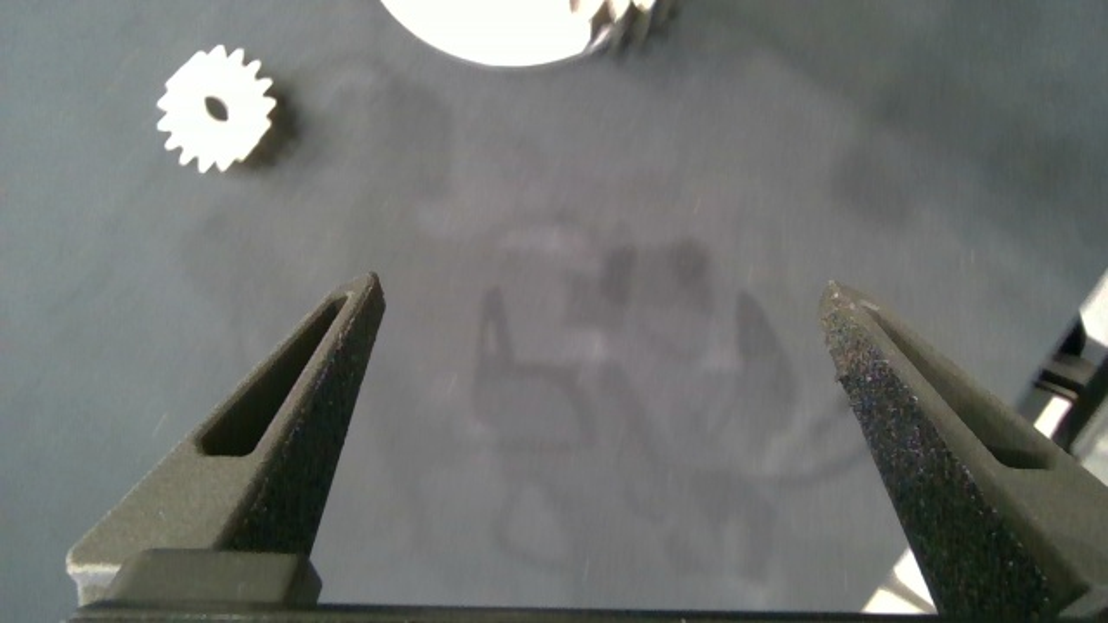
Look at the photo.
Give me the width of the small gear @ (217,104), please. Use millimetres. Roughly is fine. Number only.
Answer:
46
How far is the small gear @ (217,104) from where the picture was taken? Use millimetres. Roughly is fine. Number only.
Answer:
220
